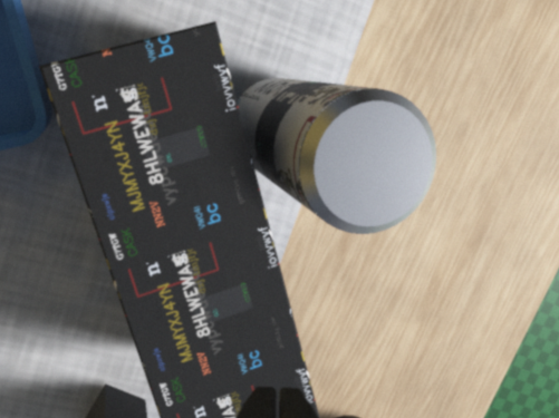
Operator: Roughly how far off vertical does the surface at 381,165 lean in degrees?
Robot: Approx. 90°.
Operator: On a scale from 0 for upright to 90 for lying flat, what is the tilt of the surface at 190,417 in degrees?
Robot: Approx. 90°.
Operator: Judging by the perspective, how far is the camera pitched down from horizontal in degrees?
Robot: Approx. 69°.
